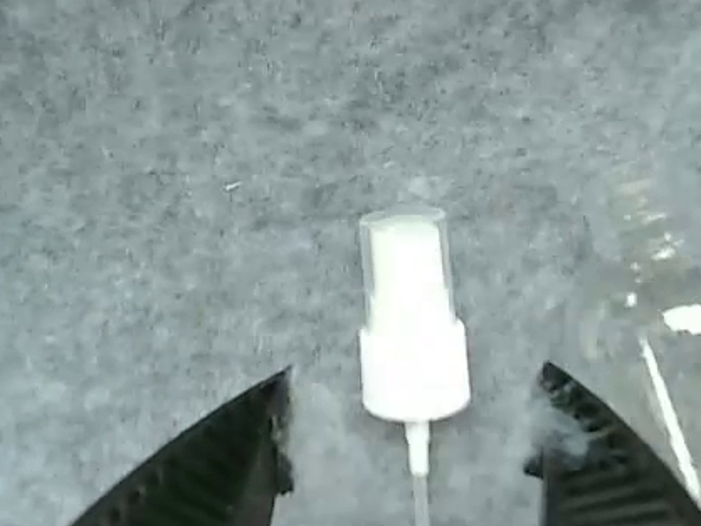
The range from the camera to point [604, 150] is 16 cm.
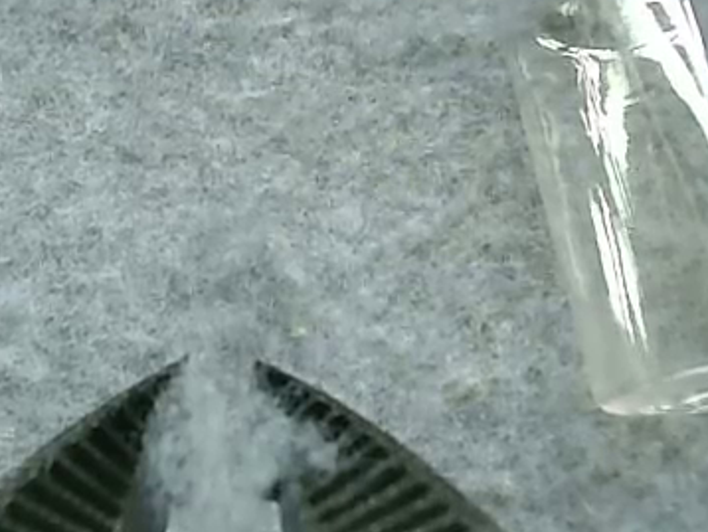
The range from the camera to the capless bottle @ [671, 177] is 16 cm.
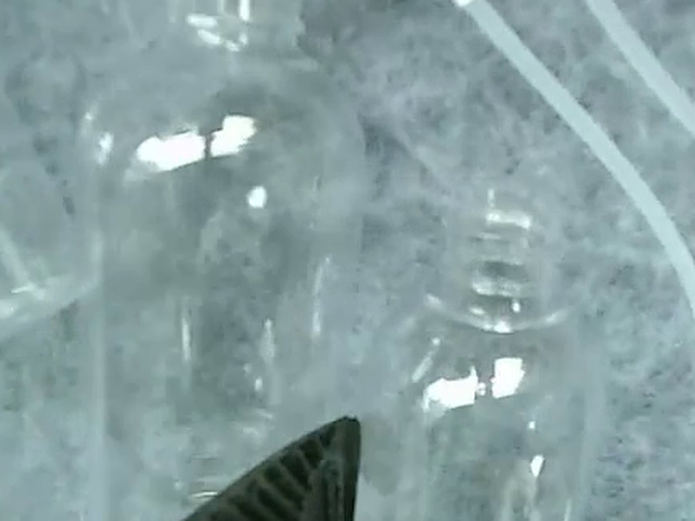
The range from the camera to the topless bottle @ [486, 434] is 14 cm.
